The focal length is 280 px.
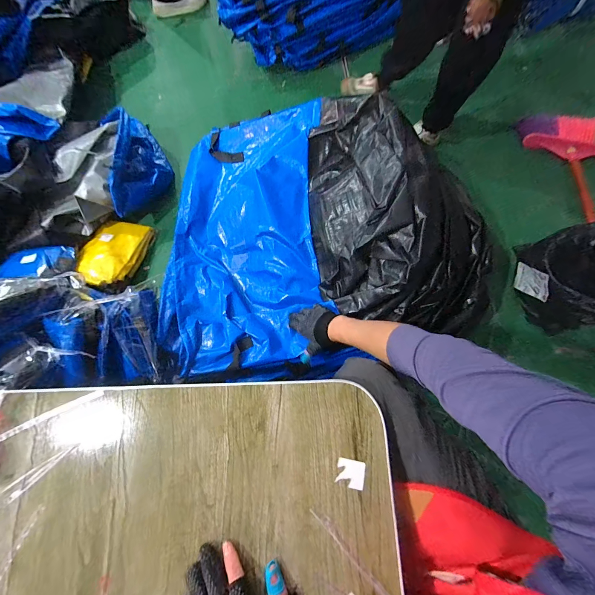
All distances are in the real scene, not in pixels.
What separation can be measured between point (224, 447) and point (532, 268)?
0.88m

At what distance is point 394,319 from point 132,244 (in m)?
0.85

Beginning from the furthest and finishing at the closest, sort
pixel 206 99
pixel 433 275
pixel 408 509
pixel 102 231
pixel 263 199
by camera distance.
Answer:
pixel 206 99 > pixel 102 231 > pixel 263 199 > pixel 433 275 > pixel 408 509

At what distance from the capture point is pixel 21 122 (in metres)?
0.94

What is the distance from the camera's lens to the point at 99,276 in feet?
2.85

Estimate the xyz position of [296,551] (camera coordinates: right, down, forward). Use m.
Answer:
(-0.002, 0.295, 0.329)

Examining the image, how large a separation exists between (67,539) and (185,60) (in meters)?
1.64

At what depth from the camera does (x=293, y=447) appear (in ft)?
1.18

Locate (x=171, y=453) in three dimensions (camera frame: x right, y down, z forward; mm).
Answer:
(-164, 203, 369)

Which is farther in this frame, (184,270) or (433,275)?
(184,270)

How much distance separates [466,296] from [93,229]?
1.15 meters

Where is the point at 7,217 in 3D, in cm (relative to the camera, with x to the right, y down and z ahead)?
(-91.4, -25.3, 89.4)

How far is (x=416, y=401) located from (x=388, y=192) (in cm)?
41.9

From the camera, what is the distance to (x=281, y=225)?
0.77m

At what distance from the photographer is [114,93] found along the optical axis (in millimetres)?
1231

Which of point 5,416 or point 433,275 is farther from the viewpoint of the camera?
point 433,275

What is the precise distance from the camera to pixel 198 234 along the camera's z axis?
0.87 metres

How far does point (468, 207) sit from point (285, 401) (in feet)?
2.20

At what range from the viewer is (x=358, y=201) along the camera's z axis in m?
0.68

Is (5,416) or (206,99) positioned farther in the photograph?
(206,99)

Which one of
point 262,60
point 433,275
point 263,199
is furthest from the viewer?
point 262,60

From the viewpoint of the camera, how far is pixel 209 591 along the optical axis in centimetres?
30.7

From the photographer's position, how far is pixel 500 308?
35.87 inches
